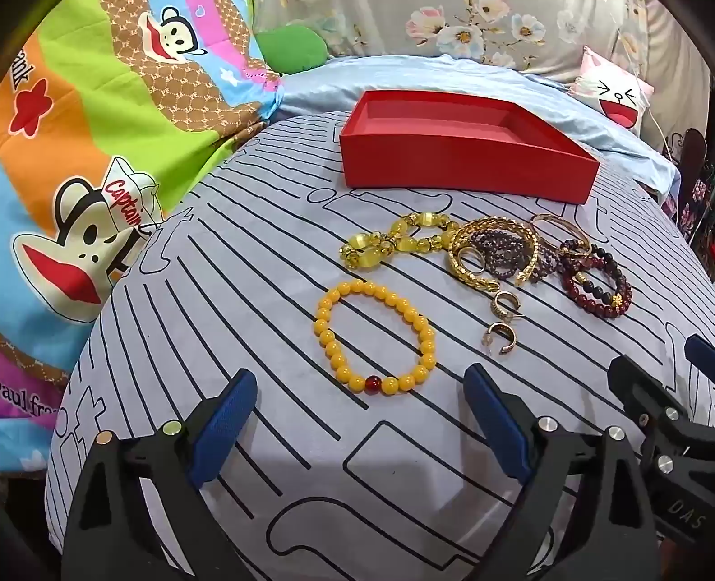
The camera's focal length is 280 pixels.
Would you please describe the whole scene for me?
Several pieces of jewellery, including beaded bracelets and gold-coloured bangles and rings, are laid out on a pale cloth with dark lines. Behind them is a red open-topped box, with a colourful cartoon monkey fabric on the left and floral fabric and a small smiling-face cushion in the background. Dark gripper fingers with blue pads reach in from the bottom of the view.
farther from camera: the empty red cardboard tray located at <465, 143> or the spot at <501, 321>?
Farther: the empty red cardboard tray located at <465, 143>
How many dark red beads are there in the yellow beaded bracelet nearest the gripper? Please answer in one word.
One
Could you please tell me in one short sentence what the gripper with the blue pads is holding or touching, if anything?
The gripper is not holding anything.
